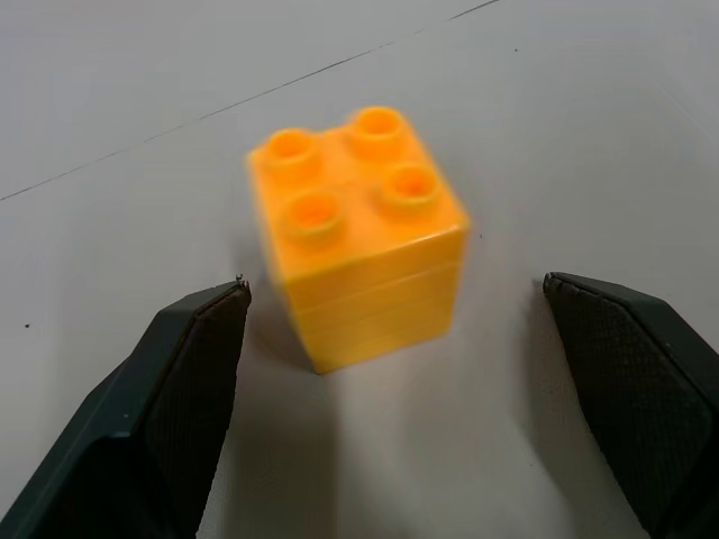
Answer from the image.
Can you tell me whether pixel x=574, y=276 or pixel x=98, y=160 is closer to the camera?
pixel x=574, y=276
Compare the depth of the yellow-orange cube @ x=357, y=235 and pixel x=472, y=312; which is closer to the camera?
the yellow-orange cube @ x=357, y=235
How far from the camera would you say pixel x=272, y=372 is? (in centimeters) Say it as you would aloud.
ten centimetres
